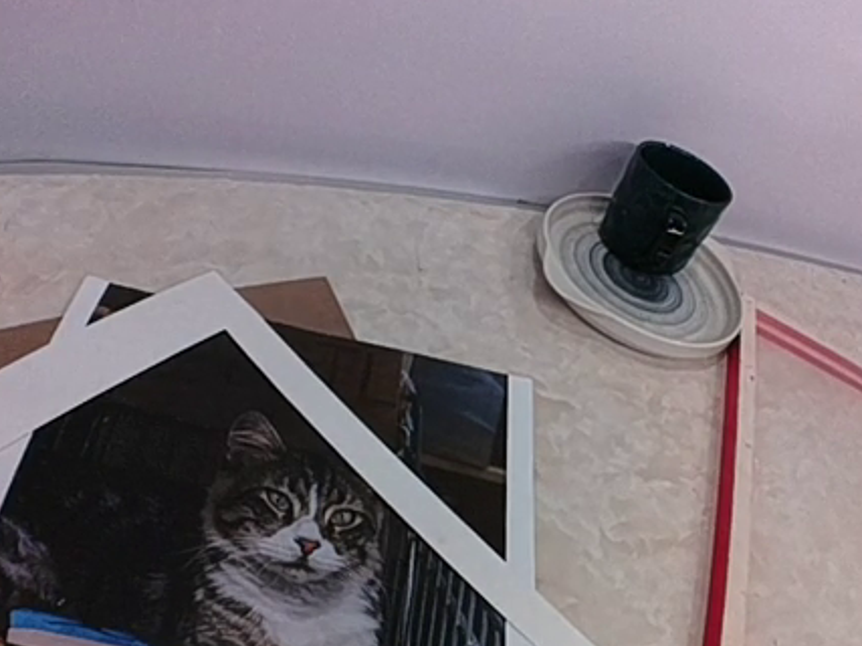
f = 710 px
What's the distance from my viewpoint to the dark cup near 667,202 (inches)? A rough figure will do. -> It's roughly 21 inches from the lens.
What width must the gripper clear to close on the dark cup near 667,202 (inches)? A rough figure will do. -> That'd be about 3 inches.
